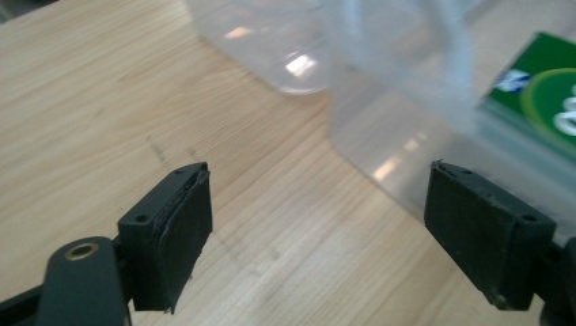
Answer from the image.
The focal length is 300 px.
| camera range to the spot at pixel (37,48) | 30.6 cm. |
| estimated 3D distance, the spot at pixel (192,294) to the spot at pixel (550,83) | 21.9 cm. |
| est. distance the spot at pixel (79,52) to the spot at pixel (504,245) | 37.6 cm. |
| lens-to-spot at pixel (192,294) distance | 17.7 cm. |
